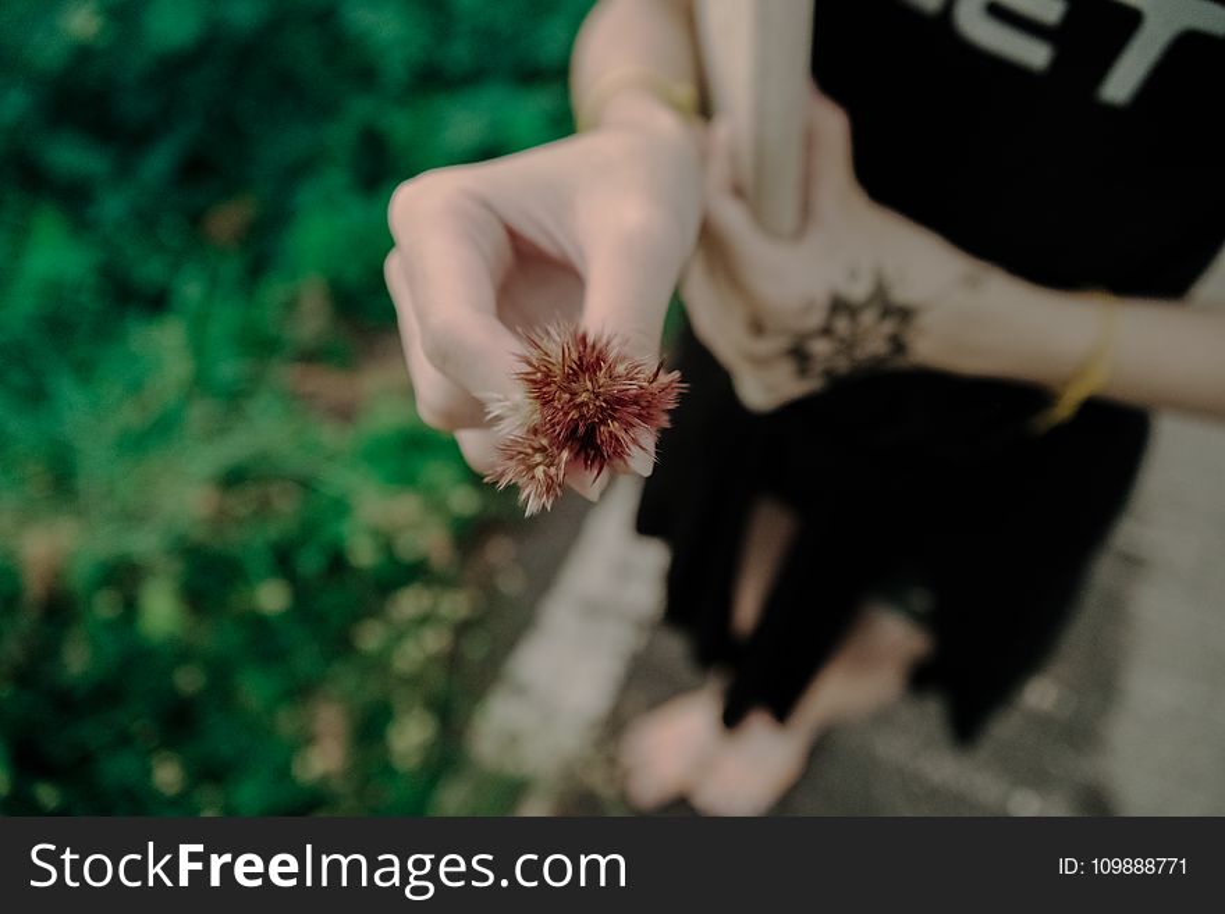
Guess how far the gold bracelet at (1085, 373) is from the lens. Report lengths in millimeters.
437 millimeters.

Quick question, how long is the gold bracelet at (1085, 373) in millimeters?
67 millimeters.

